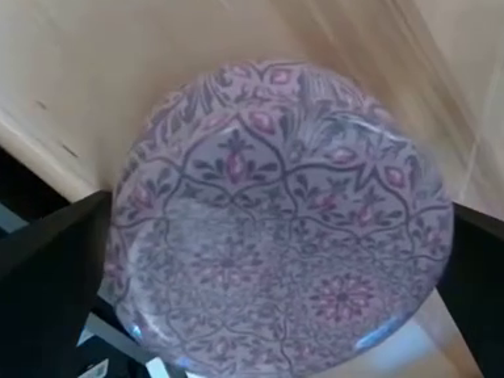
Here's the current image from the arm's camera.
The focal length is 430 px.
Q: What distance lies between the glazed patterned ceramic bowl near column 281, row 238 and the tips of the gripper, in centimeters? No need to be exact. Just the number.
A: 3
